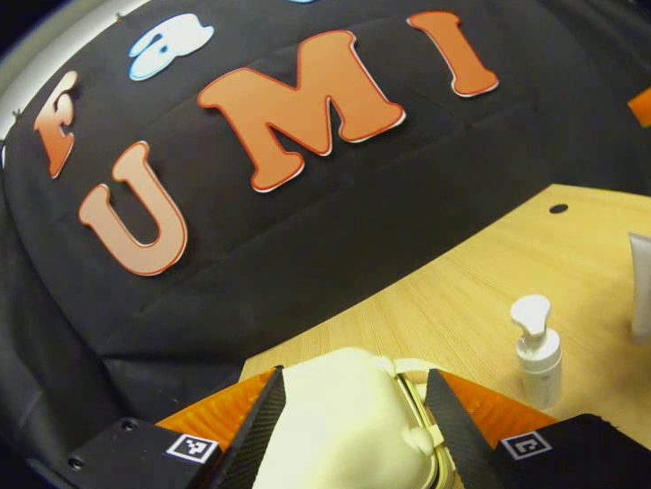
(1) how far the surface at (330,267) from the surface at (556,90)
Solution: 0.795 metres
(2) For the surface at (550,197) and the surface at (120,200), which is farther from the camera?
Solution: The surface at (550,197)
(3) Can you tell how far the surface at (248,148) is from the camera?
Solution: 0.545 metres
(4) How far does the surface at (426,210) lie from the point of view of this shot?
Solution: 0.656 metres
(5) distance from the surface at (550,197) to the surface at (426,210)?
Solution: 0.412 metres
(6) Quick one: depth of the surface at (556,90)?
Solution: 0.438 metres
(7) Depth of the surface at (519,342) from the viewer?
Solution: 0.222 metres
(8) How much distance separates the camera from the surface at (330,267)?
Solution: 0.685 metres
